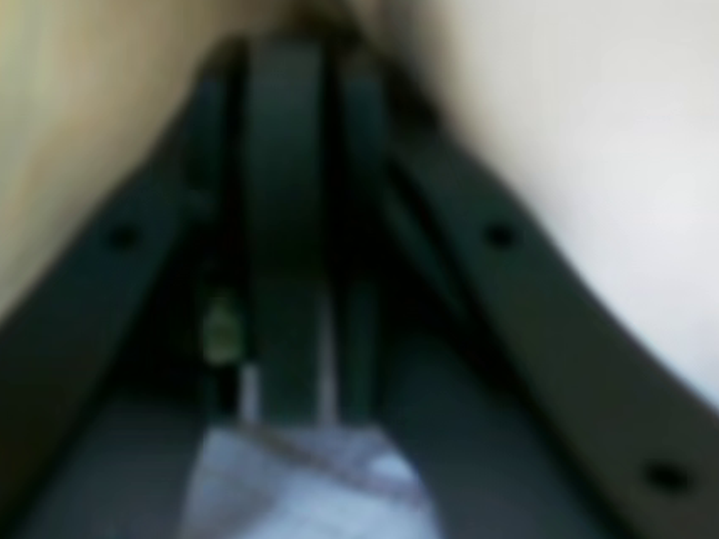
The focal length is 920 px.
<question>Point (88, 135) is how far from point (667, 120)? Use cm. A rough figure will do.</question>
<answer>8</answer>
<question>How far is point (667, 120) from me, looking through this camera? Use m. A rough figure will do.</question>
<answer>0.11</answer>
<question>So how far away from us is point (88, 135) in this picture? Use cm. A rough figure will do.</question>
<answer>13</answer>
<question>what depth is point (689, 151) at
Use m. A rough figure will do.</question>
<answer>0.11</answer>
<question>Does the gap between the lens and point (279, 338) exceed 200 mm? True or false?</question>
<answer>False</answer>
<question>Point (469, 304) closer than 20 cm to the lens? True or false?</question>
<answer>True</answer>
